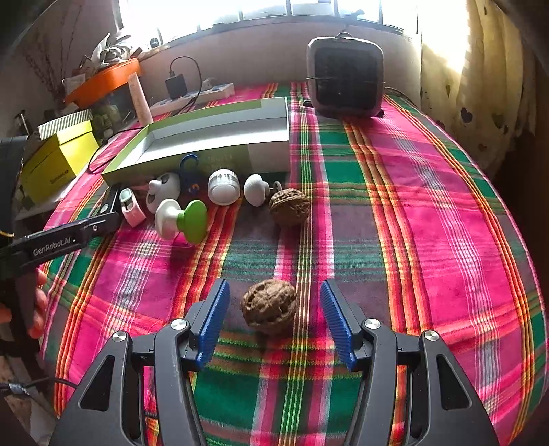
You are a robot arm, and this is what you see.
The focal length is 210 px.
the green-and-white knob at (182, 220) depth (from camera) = 0.14 meters
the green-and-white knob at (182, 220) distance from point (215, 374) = 0.11 meters
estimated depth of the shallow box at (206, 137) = 0.28 meters
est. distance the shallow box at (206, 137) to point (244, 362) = 0.28 meters
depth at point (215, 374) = 0.10 meters
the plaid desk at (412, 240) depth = 0.14 meters
